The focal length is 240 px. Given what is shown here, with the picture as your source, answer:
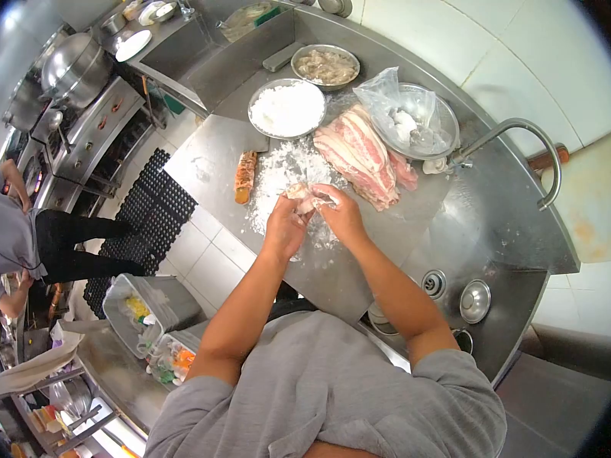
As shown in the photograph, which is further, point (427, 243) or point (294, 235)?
point (427, 243)

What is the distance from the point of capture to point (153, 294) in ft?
2.940

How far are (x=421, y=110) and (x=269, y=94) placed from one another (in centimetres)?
36.2

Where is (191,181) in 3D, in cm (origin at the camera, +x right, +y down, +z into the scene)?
(-27.7, -11.8, 52.0)

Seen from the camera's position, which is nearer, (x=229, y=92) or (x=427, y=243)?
(x=229, y=92)

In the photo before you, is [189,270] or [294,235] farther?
[189,270]

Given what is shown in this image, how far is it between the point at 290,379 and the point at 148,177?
169.9 cm

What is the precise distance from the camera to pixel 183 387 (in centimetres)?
21.7

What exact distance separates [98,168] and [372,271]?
169.0 cm

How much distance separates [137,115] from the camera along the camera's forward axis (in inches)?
45.14

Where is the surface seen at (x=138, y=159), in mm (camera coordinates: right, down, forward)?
(-1222, -523, 1355)

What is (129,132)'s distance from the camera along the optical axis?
3.831ft

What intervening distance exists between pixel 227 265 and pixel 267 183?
0.951m

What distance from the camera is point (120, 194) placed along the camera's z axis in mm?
1352

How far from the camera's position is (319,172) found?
1.703 feet

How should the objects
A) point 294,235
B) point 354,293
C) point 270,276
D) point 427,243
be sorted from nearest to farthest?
1. point 270,276
2. point 294,235
3. point 354,293
4. point 427,243

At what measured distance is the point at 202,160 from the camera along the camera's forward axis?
52.6 centimetres

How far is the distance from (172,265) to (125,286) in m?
0.426

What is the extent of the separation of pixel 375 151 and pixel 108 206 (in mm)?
1894

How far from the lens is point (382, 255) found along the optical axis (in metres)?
0.393

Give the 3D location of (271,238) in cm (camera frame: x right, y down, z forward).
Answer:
(-5.8, 1.6, 40.1)

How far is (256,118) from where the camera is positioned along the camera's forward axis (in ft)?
1.506

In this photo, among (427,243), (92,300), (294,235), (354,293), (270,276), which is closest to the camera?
(270,276)
